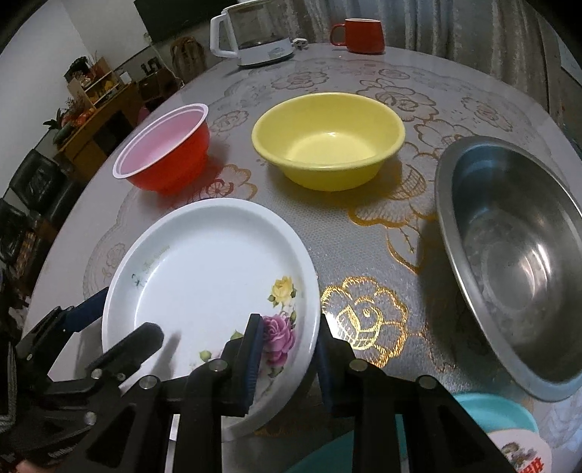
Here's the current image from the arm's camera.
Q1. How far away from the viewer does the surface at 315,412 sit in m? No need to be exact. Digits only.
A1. 0.10

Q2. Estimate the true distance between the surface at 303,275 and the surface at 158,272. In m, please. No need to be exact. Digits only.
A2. 0.11

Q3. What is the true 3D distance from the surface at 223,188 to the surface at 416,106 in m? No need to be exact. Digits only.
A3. 0.26

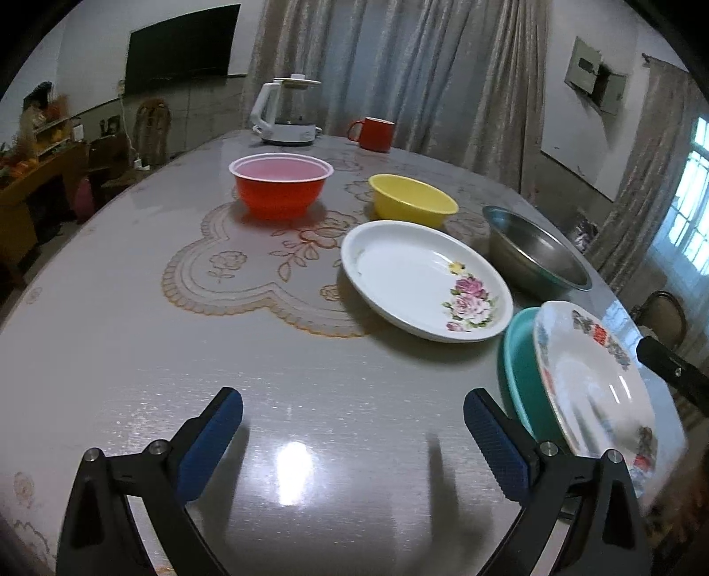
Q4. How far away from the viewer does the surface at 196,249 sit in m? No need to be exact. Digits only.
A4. 0.22

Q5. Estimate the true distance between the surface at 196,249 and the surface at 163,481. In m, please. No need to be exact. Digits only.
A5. 0.22

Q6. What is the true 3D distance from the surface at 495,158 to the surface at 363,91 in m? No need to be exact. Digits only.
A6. 0.96

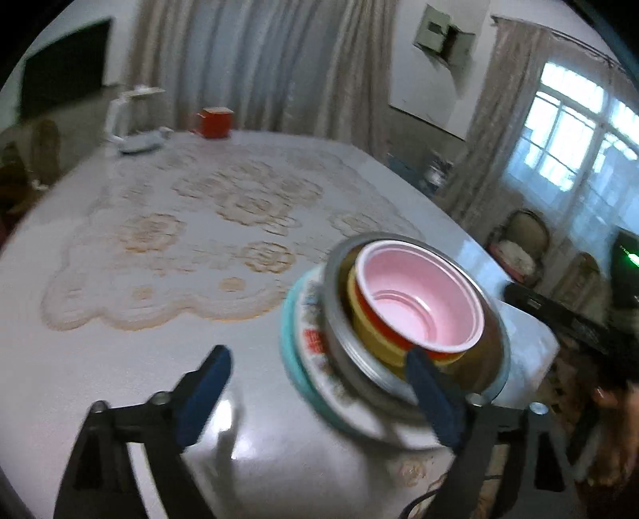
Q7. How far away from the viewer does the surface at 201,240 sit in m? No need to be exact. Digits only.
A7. 0.27

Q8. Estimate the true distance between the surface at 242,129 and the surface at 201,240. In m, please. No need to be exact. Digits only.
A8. 1.73

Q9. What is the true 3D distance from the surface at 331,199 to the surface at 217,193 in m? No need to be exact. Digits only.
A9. 0.20

